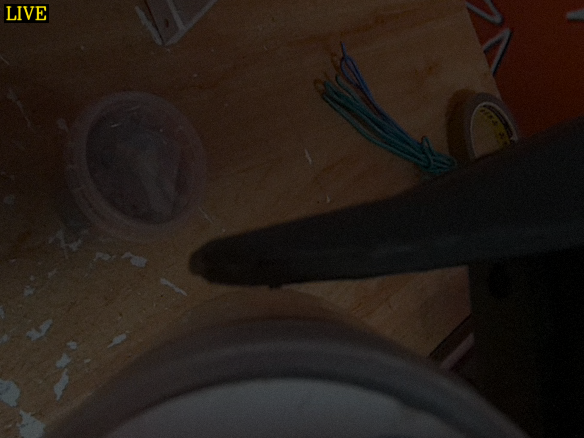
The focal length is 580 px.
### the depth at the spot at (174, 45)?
~38.8 cm

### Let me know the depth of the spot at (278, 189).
~41.5 cm

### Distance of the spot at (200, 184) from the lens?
~30.1 cm

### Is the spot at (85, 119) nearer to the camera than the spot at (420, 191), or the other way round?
the spot at (420, 191)

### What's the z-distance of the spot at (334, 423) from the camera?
~6.3 cm

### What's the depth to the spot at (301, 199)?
~42.8 cm

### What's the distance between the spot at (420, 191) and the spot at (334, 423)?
~4.2 cm

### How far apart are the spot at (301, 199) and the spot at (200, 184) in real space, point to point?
~13.8 cm

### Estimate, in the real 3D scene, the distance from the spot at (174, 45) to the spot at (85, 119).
~13.5 cm

